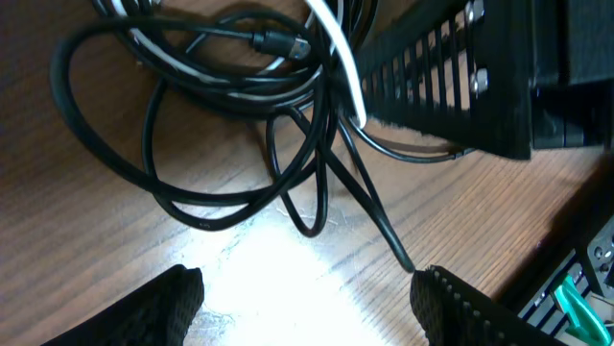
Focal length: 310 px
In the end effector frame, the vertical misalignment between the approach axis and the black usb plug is 62 mm up.
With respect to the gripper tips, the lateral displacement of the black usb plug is 17 mm to the left.
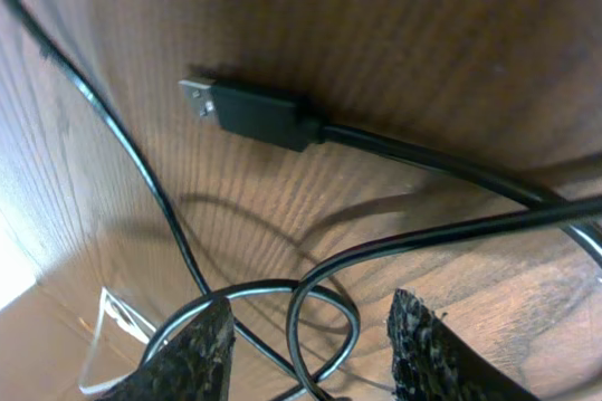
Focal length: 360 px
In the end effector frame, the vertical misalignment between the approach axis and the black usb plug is 52 mm up.
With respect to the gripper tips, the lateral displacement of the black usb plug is 12 mm to the left.
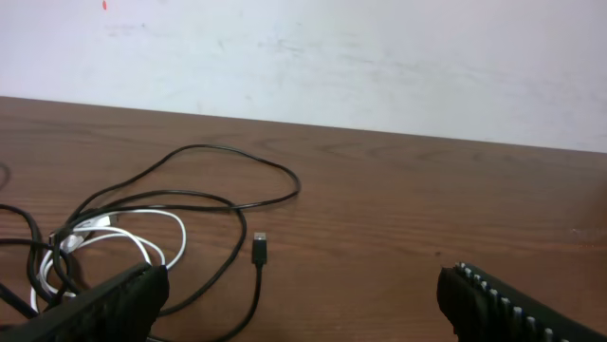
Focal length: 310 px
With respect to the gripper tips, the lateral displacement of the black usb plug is 48 mm to the left.
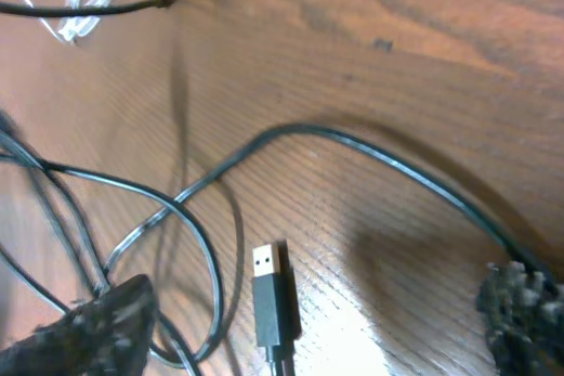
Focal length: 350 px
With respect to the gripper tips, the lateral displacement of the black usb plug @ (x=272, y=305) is 15 mm to the left.
